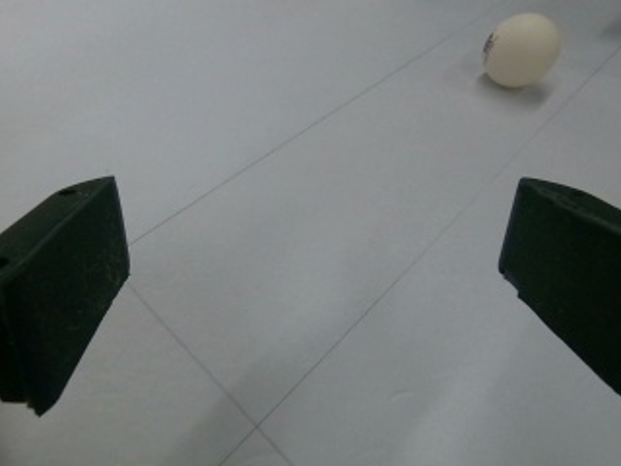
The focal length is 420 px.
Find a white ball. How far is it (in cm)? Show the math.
Location: (522, 47)
Opposite edges: (498, 27), (544, 72)
Size in pixels = sqrt((544 - 498)^2 + (72 - 27)^2) = 64 px
Real size: about 3.6 cm
Distance = focal length * real size / size in pixels = 420 * 3.6 / 64 = 23.6 cm
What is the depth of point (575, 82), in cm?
26.3
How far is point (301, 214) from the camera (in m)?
0.185
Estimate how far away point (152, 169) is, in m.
0.201
